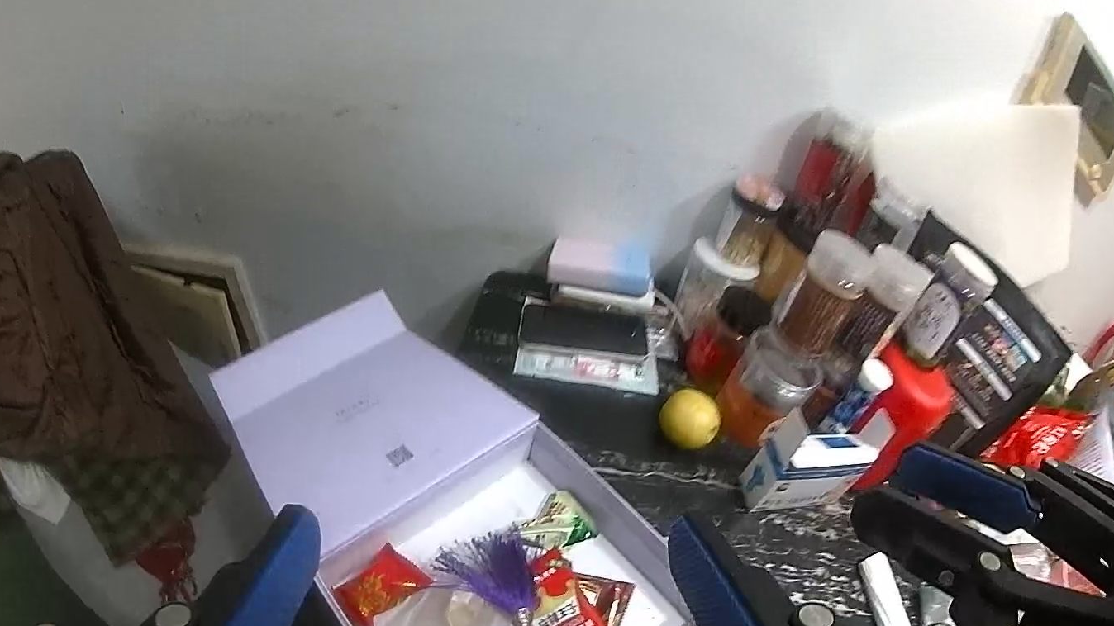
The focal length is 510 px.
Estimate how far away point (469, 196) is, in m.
0.590
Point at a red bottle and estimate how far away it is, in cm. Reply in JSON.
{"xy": [912, 402], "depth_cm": 34.8}
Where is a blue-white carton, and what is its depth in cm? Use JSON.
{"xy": [805, 468], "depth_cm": 37.3}
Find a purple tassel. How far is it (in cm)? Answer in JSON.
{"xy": [492, 567], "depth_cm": 35.7}
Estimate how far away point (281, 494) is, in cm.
37.6
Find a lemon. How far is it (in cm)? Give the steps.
Pixel: (689, 419)
Edges: (676, 448), (704, 392)
Apparent size = √((704 − 676)² + (448 − 392)²) = 63 px
Actual size ≈ 5.9 cm
Distance = focal length × actual size ÷ apparent size = 510 × 5.9 ÷ 63 = 47.8 cm
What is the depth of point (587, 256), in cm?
57.1
